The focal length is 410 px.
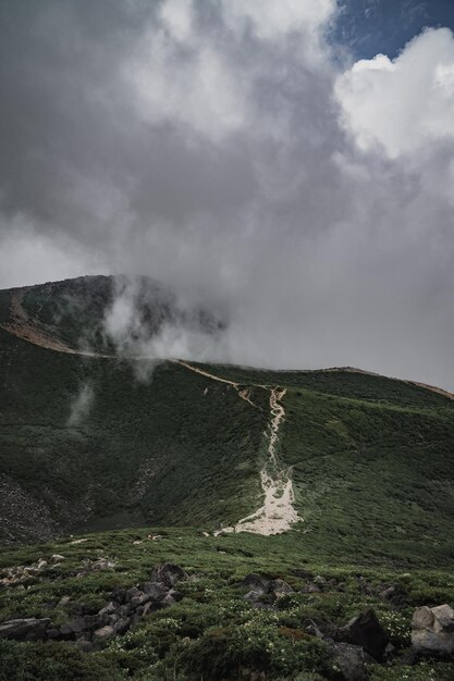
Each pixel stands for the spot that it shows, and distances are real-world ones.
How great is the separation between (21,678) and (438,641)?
37.7ft

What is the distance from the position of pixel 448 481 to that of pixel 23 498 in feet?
239

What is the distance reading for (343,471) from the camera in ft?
224

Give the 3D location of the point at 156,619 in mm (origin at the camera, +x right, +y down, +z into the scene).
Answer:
(-2733, 10787, 15688)

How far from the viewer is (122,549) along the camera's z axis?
1314 inches

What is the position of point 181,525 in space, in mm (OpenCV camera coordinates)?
(-6140, 24924, 54531)

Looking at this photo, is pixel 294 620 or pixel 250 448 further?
pixel 250 448

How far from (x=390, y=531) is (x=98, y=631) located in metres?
42.7

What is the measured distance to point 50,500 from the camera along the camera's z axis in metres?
70.6

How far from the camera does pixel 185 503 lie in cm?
6481

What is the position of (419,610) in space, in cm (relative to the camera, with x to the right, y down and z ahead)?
(671, 941, 1413)

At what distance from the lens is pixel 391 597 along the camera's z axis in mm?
17719

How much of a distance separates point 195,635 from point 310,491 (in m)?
47.3

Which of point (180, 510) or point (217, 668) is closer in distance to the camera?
point (217, 668)

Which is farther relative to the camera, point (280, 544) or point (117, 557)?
point (280, 544)

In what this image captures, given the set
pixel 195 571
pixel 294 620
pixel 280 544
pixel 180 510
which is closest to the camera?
pixel 294 620

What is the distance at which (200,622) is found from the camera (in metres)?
15.1

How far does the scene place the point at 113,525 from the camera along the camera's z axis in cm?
6662

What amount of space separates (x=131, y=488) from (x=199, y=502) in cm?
2299

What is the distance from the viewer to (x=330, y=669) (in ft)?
36.5

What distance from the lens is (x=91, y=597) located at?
1894 cm

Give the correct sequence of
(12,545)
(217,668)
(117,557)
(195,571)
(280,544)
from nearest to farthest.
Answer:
(217,668), (195,571), (117,557), (280,544), (12,545)

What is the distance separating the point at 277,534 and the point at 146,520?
3111cm
